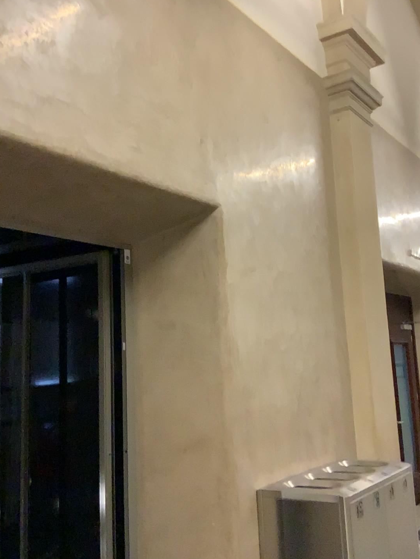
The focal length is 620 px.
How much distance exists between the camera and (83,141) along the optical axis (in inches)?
116

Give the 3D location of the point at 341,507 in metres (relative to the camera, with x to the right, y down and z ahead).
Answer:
(0.73, 1.27, 3.49)

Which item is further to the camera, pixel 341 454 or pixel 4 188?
pixel 341 454

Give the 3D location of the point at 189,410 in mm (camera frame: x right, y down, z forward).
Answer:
(-123, 785, 3745)

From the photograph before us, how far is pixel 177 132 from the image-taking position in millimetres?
3573

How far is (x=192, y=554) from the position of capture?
363 centimetres

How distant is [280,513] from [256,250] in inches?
65.9

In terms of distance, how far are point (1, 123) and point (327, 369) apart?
315 centimetres

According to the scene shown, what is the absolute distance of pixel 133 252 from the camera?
398 centimetres

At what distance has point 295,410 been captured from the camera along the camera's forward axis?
170 inches

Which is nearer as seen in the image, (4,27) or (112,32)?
(4,27)

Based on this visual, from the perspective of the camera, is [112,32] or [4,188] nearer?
[4,188]

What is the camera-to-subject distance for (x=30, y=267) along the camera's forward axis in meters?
4.28

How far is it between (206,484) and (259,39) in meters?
3.17

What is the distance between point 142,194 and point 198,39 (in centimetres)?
122

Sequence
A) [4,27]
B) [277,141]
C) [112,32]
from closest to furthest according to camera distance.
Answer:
[4,27] < [112,32] < [277,141]

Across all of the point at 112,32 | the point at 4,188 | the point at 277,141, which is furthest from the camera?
the point at 277,141

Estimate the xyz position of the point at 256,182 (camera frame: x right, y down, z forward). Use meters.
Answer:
(0.32, -0.67, 4.28)

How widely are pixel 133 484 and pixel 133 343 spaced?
0.84 metres

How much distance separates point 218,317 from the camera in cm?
377

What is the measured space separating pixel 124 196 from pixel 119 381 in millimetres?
1209

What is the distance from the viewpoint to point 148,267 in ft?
12.9

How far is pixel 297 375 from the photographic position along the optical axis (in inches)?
173
